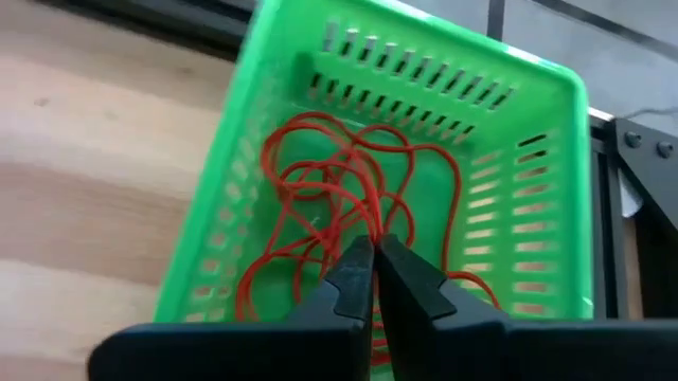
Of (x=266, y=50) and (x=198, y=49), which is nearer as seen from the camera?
(x=266, y=50)

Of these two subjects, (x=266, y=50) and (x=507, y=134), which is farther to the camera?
(x=507, y=134)

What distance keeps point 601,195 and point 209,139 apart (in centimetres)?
18.2

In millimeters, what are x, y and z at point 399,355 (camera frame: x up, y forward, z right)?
(-37, 76, 12)

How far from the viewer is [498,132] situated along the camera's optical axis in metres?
0.14

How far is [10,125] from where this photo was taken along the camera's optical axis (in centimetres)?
12.4

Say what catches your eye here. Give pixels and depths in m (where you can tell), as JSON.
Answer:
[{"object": "red-orange bands", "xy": [350, 191]}, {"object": "green basket", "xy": [551, 212], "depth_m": 0.117}]

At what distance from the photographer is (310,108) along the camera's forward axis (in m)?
0.15

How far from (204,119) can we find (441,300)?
0.12 metres

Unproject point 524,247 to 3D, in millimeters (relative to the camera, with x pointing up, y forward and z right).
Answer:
(-20, 123, 64)

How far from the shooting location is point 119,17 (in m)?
0.14

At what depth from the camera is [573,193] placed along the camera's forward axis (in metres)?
0.11

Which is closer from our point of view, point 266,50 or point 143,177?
point 266,50

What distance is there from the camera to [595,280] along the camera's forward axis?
0.490 feet

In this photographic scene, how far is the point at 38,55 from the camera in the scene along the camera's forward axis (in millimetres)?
132

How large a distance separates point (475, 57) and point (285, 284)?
0.11 meters

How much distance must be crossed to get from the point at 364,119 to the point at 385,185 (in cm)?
3.1

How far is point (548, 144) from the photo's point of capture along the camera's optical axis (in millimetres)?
126
